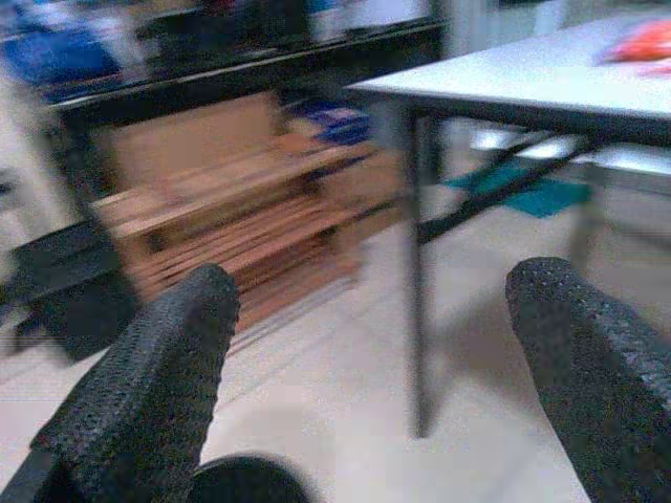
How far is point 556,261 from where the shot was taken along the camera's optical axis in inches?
3.55

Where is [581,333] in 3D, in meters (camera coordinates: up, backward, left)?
(-0.014, -0.071, -0.041)

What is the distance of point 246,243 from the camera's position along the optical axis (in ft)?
3.71

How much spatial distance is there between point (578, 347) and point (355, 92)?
23.36 inches

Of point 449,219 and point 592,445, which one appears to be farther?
point 449,219

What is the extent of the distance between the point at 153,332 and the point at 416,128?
1.810 ft

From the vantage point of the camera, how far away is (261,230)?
1171mm

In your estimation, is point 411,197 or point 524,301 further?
point 411,197

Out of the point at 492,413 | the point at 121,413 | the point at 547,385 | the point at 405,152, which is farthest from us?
the point at 492,413

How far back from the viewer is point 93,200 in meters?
1.01

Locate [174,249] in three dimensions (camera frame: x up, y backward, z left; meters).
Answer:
(-0.001, -1.133, 0.432)

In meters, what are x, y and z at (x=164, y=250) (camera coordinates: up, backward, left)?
(-0.003, -1.132, 0.460)

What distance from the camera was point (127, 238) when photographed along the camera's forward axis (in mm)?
868

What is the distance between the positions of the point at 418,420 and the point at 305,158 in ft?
2.18

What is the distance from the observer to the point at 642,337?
0.06m

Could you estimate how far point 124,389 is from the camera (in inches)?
2.37

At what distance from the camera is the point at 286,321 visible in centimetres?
122.0

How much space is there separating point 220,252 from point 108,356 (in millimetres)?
1064

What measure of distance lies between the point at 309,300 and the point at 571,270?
4.006ft

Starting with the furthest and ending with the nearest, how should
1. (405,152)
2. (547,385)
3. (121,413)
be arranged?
(405,152) → (547,385) → (121,413)

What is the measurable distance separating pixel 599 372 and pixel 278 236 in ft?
3.66

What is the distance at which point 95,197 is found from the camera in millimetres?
1020

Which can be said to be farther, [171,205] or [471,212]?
[171,205]
